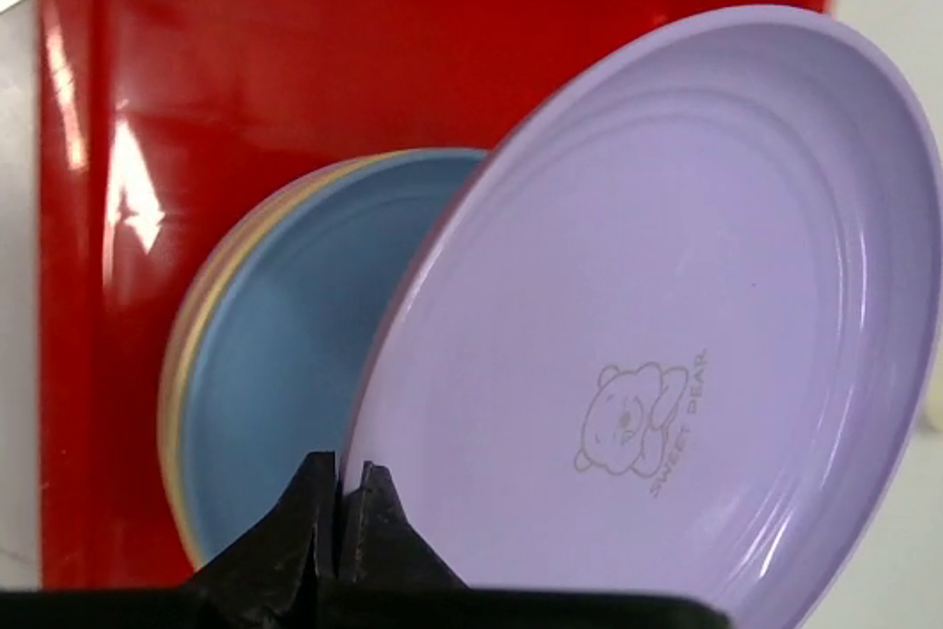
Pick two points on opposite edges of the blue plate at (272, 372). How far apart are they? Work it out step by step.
True span ≈ 13.4 cm
Opposite edges: (188, 551), (379, 158)
Apparent span = √((379 - 188)² + (551 - 158)²) = 437 px
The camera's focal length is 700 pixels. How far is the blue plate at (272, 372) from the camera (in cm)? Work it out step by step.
Depth = focal length × true span / apparent span = 700 × 13.4 / 437 = 21.5 cm
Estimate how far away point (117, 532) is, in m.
0.279
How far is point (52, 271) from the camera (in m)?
0.205
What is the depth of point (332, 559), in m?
0.093
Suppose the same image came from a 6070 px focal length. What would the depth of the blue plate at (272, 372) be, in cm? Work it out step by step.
Depth = focal length × true span / apparent span = 6070 × 13.4 / 437 = 186.1 cm
